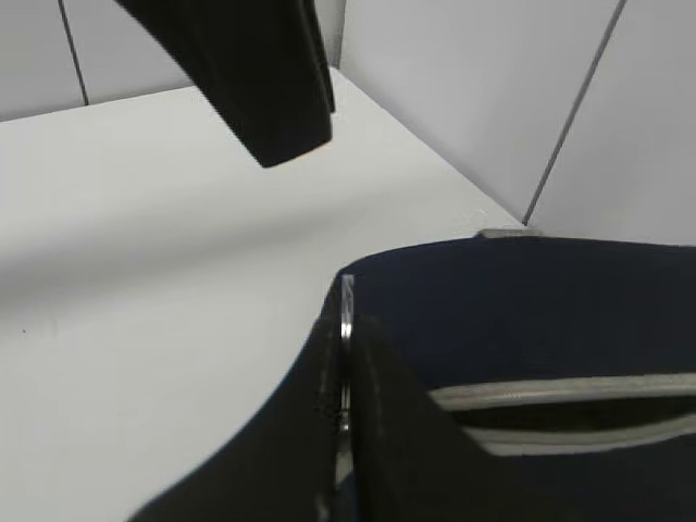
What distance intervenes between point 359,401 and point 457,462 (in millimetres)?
24

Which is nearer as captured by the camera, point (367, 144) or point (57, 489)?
point (57, 489)

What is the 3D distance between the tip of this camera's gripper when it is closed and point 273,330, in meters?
0.324

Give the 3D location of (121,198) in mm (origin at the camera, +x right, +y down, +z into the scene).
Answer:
(-236, -44, 552)

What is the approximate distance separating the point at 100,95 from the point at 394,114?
0.384 metres

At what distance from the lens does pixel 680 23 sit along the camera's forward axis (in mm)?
383

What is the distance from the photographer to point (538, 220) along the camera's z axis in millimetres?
554

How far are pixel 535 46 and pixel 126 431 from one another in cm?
46.9

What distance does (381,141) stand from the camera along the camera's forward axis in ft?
2.182

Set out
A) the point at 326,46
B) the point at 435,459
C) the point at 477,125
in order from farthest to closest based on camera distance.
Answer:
the point at 326,46 > the point at 477,125 > the point at 435,459

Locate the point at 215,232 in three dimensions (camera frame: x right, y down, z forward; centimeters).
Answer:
(-13.2, -0.8, 52.3)

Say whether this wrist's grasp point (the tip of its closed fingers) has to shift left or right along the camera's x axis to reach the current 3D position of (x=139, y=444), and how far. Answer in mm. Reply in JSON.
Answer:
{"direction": "left", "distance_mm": 140}

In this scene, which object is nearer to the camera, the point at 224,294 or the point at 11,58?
the point at 224,294

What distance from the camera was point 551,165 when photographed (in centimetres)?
52.1

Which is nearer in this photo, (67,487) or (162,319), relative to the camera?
(67,487)

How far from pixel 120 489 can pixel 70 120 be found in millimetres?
485

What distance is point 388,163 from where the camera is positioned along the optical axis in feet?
2.072

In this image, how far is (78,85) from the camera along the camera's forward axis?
0.664m

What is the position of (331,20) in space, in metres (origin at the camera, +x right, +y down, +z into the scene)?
(-0.028, -0.322, 0.782)

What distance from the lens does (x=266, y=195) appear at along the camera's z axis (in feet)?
1.877

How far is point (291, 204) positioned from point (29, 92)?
1.175 ft

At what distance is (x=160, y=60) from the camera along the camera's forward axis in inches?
27.28

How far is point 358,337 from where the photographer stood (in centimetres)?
10.4

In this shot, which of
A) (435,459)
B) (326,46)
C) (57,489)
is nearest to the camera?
(435,459)

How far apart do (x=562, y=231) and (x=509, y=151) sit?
0.332 ft

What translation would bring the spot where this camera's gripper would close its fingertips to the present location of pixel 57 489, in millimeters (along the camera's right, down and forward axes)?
(-182, 130, 214)

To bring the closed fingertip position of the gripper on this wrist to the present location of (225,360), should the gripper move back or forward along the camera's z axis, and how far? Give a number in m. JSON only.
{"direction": "forward", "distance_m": 0.290}
